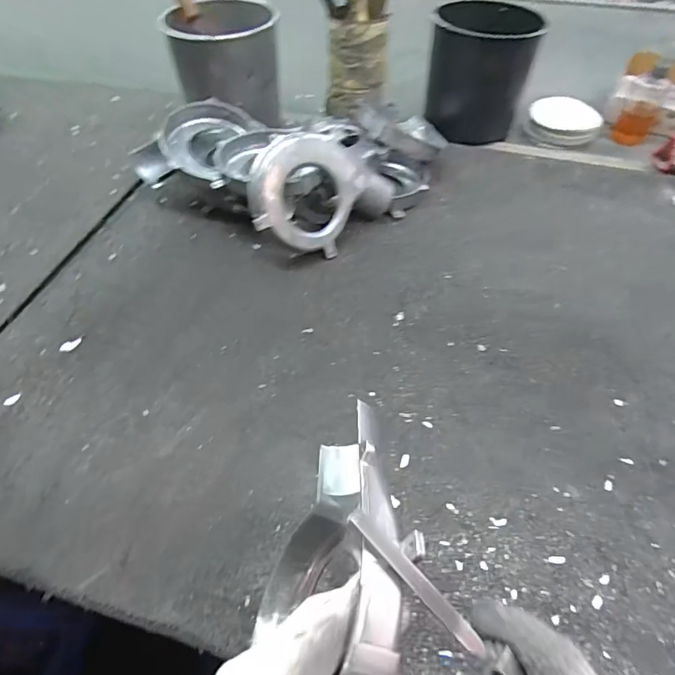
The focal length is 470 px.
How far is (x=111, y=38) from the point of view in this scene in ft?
4.305

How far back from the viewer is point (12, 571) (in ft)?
1.287

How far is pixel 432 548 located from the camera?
402mm

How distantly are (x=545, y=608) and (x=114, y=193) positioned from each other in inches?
30.16

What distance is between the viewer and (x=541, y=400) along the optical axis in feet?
1.629

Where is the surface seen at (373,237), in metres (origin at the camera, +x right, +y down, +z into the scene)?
(0.051, -0.142, 0.667)

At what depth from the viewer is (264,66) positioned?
0.768m

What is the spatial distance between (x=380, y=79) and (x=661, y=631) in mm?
789

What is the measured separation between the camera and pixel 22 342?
547 mm

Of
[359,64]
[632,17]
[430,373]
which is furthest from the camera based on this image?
[632,17]

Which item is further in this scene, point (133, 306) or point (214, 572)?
point (133, 306)

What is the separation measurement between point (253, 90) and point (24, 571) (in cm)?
72.5

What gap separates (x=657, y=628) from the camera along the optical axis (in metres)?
0.368

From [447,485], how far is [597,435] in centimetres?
16.7

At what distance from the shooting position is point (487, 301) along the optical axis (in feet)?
1.914

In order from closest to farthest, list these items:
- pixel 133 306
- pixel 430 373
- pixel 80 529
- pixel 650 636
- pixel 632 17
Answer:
pixel 650 636, pixel 80 529, pixel 430 373, pixel 133 306, pixel 632 17

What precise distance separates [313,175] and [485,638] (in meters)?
0.528

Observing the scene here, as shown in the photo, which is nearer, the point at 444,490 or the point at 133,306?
the point at 444,490

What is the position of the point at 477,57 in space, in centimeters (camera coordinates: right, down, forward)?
(22.3, -44.6, 74.9)

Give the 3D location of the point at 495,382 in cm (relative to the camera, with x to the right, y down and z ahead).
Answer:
(17.1, 4.9, 51.1)

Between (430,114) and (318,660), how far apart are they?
84.7 centimetres

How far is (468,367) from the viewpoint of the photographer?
522mm

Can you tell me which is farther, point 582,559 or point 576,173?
point 576,173
